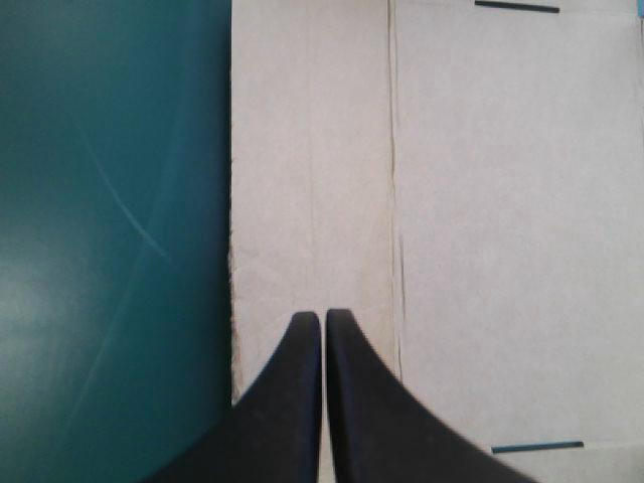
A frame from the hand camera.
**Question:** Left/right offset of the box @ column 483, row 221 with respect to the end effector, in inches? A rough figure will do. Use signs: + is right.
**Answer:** 4

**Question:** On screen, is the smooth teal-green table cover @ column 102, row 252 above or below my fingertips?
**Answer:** above

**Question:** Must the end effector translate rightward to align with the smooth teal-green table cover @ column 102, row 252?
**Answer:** no

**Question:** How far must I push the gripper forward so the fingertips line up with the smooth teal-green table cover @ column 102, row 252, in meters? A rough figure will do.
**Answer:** 0.14

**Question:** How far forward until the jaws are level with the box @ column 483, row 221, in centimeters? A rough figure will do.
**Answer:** 18

